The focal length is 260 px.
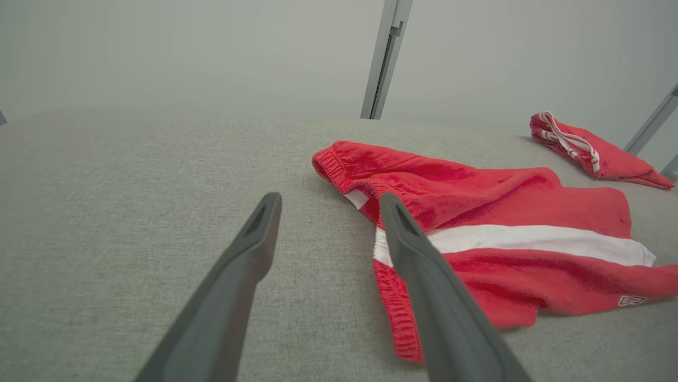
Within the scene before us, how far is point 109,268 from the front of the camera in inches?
6.58

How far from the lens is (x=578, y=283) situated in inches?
7.57

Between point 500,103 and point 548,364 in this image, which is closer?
point 548,364

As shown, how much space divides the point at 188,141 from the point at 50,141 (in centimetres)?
15.3

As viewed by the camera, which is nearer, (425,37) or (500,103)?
(425,37)

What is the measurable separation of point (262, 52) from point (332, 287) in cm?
62.7

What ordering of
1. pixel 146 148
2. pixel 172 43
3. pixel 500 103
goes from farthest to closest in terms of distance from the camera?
pixel 500 103
pixel 172 43
pixel 146 148

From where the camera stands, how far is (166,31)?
0.58 meters

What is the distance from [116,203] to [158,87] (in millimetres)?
577

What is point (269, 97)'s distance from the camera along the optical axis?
0.70 m

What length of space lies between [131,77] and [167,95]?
0.285 feet

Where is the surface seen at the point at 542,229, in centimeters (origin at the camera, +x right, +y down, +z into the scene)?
(17.7, 4.1, 21.8)

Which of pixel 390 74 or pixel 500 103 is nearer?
pixel 390 74

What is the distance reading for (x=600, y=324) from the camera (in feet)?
0.62

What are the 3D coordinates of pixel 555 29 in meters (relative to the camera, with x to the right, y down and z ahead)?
(0.600, -0.421, 0.684)

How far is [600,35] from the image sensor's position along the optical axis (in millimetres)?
701

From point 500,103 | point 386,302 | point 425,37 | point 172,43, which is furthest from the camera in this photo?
point 500,103

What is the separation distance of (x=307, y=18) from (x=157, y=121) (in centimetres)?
43.2

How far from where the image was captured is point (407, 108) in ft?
2.57

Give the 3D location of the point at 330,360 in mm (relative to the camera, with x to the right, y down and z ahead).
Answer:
(-4, 103, 148)

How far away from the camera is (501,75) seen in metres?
0.75

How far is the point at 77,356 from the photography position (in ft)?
0.42

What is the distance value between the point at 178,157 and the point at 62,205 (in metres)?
0.10
